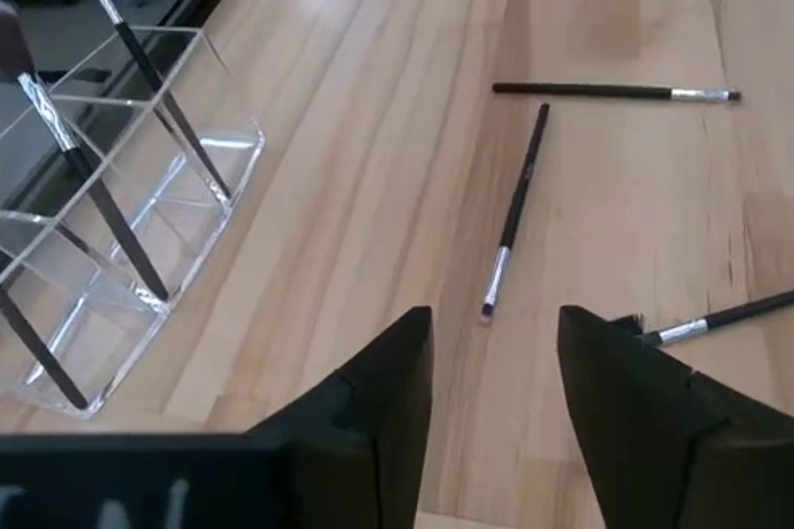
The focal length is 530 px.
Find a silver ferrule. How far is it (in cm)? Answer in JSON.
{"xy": [33, 86], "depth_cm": 24.4}
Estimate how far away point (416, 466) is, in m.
0.085
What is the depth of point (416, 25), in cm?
38.0
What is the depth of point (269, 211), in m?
0.294
